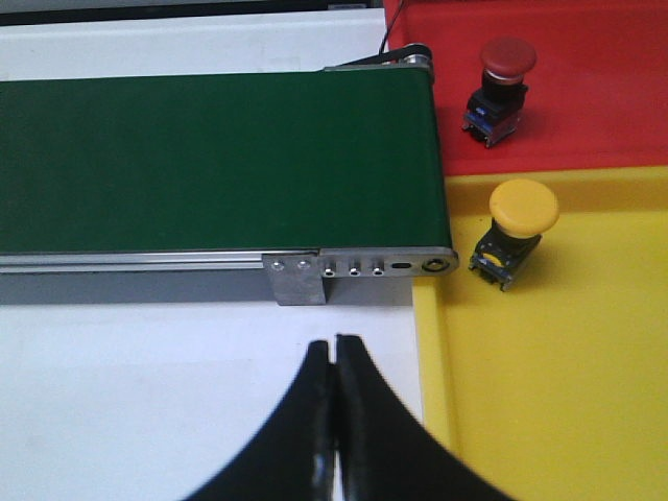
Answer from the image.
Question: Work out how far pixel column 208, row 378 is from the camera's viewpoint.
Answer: 0.333 metres

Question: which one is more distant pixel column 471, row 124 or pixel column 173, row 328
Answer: Pixel column 471, row 124

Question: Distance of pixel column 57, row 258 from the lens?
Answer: 0.305 metres

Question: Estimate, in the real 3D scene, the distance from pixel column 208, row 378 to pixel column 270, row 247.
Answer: 0.102 metres

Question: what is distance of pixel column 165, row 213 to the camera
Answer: 0.314 metres

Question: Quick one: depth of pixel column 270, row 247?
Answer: 0.298 metres

